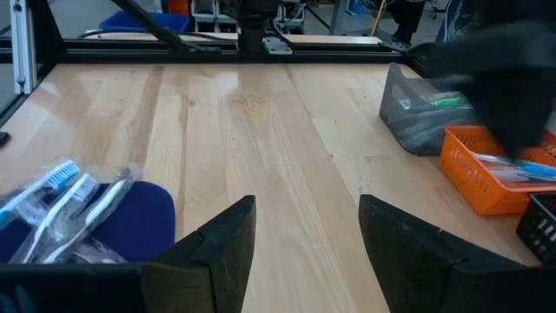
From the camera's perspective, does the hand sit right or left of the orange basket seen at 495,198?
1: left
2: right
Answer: 1
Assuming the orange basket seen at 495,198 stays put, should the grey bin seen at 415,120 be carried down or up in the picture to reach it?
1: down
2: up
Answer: 1
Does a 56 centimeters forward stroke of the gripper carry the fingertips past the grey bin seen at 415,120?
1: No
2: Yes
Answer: 2
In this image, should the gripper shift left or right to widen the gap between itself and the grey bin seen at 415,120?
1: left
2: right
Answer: 1
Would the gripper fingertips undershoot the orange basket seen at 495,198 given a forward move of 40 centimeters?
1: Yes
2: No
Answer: 2
